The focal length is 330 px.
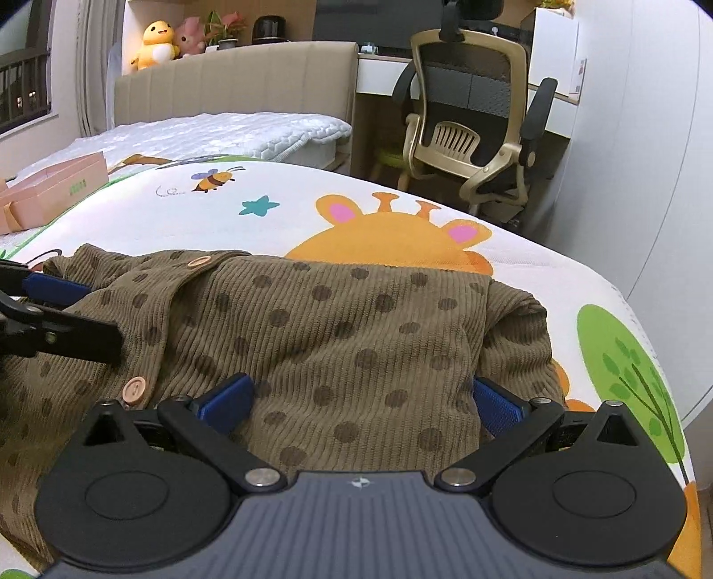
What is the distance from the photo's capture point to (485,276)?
0.184 metres

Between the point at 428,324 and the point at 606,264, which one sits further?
the point at 606,264

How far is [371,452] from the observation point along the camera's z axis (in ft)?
0.364

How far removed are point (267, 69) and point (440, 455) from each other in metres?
1.537

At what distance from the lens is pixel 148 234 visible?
0.273m

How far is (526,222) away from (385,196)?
1440mm

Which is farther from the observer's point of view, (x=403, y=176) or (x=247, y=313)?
(x=403, y=176)

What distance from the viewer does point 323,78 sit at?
1114 millimetres

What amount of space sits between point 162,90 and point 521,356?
1.972m

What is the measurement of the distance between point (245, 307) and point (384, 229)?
18.6 centimetres

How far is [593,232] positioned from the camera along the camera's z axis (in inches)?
35.32

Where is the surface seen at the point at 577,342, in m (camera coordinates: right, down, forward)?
(0.158, 0.027, 0.209)

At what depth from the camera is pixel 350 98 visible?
117.4cm

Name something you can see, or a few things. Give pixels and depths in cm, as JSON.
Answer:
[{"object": "gold-framed office chair", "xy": [468, 134], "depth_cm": 97.2}, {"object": "beige headboard", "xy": [232, 80], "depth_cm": 118.2}]

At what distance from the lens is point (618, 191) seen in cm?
73.4

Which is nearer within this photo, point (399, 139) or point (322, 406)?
point (322, 406)

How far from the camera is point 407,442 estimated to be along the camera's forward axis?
4.45 inches

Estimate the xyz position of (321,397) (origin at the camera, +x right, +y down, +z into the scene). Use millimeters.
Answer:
(-16, 35, 127)
